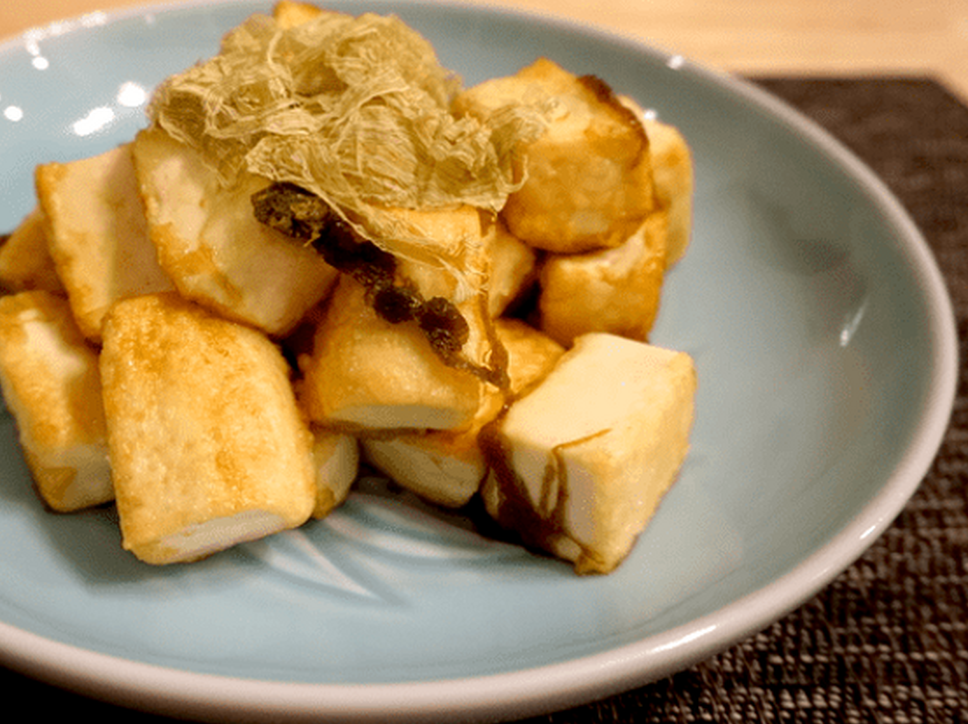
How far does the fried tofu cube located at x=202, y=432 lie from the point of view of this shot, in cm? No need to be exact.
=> Close to 17 centimetres.
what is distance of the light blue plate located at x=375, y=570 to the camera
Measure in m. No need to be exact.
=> Depth: 0.17 metres.
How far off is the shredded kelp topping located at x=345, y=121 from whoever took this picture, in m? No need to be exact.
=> The camera is 0.19 metres from the shredded kelp topping located at x=345, y=121.
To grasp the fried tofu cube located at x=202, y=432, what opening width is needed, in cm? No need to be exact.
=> The fried tofu cube located at x=202, y=432: about 3 centimetres.
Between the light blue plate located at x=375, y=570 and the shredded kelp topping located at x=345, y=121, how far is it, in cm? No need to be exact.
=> Close to 8 centimetres.
